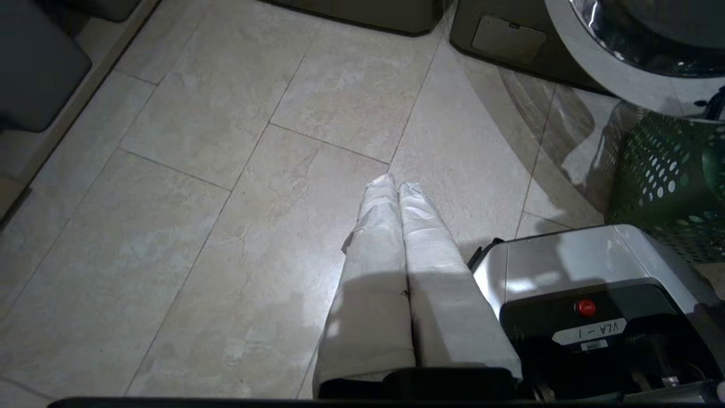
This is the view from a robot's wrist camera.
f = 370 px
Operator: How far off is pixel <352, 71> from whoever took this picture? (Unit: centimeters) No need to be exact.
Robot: about 102 cm
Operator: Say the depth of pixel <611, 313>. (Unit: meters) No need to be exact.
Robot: about 0.57 m
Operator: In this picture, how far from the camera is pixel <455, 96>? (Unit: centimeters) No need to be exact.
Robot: about 98 cm
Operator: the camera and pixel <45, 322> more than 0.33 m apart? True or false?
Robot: true
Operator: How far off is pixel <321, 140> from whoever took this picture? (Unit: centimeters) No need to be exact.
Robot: about 95 cm
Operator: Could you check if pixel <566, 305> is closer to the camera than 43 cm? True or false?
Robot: false
